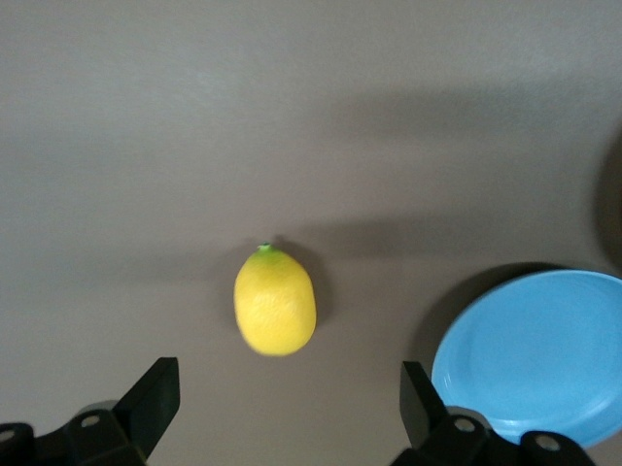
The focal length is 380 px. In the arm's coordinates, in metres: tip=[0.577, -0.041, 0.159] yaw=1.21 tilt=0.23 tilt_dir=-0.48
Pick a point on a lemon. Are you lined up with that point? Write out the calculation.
Lemon: pixel (275, 302)
Going straight down, the gripper lands at: (304, 264)
Error right in the picture ≈ -0.020 m
Error up in the picture ≈ -0.017 m
Picture right, in the arm's axes = (cos(yaw), sin(yaw)) = (cos(1.21), sin(1.21)) = (0.353, 0.936)
Picture up, in the arm's axes = (-sin(yaw), cos(yaw)) = (-0.936, 0.353)
Move = error right × picture right + error up × picture up = -0.020 × (0.353, 0.936) + (-0.017) × (-0.936, 0.353) = (0.009, -0.025) m
Target = tip + move = (0.577, -0.041) + (0.009, -0.025) = (0.586, -0.066) m
Length of the move = √(0.009² + (-0.025)²) = 0.027 m
Lined up (within 0.02 m)? 0.027 ≥ 0.02, so no
